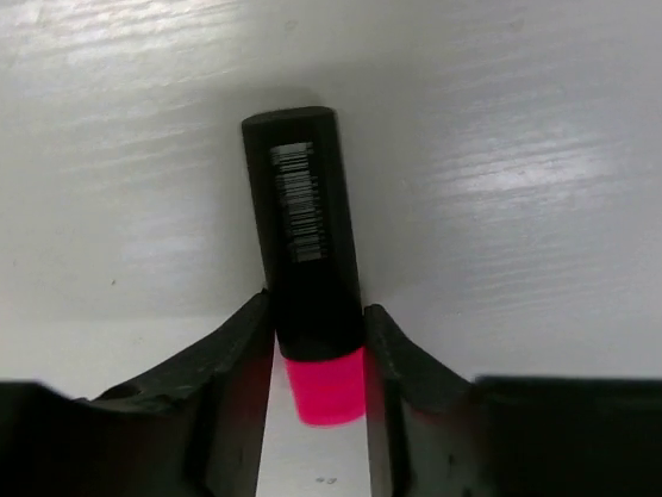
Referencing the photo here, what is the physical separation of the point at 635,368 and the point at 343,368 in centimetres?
12.4

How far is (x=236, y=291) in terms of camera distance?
0.147 metres

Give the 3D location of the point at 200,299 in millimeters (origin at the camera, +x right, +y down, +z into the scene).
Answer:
(-41, 16, 148)

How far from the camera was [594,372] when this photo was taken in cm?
18.1

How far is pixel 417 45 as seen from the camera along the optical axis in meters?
0.115

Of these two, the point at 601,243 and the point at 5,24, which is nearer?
the point at 5,24

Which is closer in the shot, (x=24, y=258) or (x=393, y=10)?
(x=393, y=10)

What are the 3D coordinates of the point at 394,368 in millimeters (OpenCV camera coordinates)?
(12, 23, 87)

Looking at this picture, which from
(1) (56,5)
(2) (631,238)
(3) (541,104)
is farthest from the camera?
(2) (631,238)

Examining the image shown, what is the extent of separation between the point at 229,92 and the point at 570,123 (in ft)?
0.304

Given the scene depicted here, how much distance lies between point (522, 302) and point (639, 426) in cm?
13.6

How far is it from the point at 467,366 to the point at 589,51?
0.110 m

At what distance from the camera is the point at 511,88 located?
0.122 m

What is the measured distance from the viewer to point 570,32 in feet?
0.383

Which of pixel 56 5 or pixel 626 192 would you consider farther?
pixel 626 192

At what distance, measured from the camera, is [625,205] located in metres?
0.143

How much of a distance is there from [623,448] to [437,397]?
0.043 metres

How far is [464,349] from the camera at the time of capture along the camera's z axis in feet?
0.553

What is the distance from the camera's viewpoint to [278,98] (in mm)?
119

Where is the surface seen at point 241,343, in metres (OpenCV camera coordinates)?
(-0.020, 0.021, 0.103)

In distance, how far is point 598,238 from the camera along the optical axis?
14.9 cm

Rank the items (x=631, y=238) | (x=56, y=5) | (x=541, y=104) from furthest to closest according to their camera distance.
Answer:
(x=631, y=238)
(x=541, y=104)
(x=56, y=5)

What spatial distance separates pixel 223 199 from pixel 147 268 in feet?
0.109
